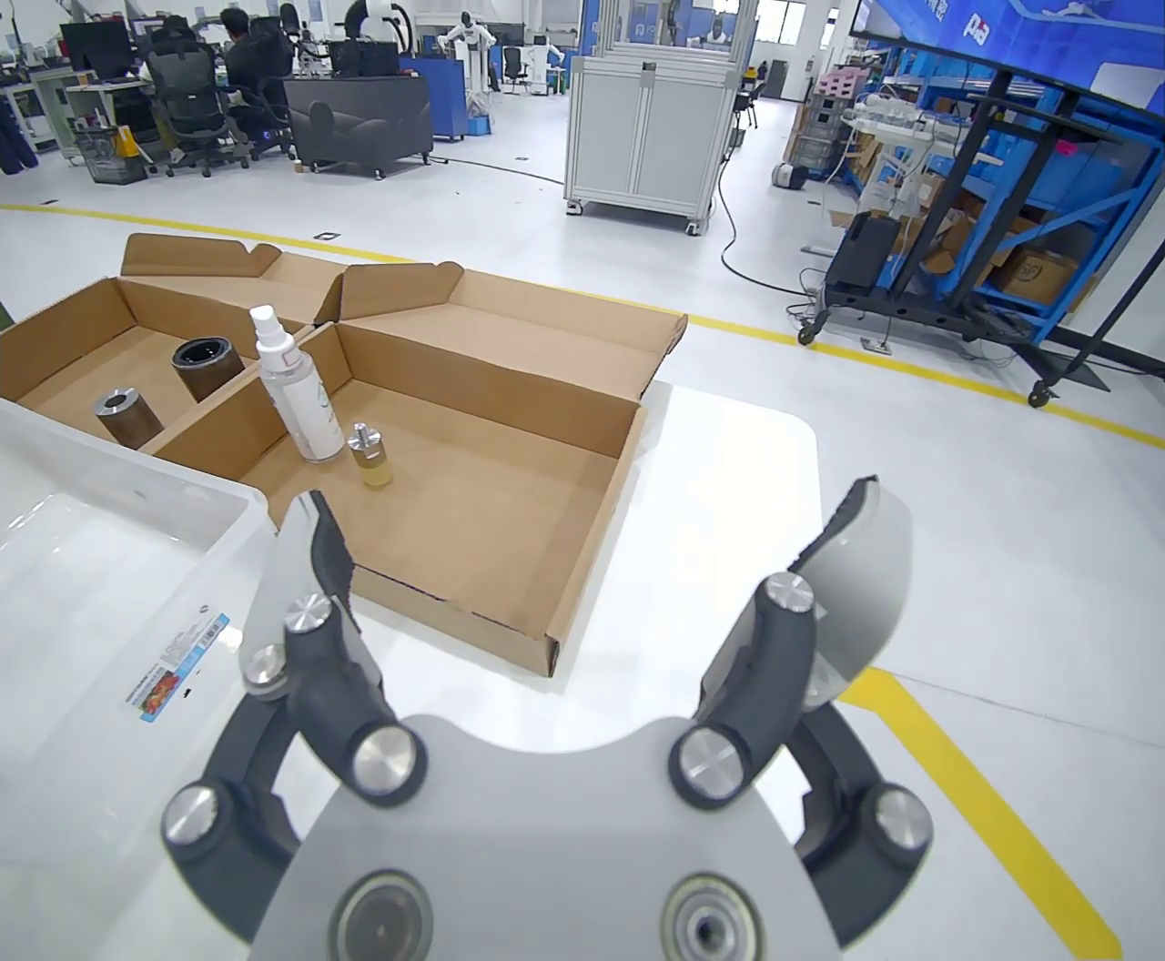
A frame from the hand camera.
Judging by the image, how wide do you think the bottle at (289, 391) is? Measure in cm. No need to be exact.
4 cm
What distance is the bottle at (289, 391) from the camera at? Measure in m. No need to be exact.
0.34 m
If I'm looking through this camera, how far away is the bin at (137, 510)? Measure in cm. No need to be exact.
32 cm
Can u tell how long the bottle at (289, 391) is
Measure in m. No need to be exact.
0.14 m
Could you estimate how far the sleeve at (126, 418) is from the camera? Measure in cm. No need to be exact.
36 cm
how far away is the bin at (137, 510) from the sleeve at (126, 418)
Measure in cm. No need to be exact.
10 cm
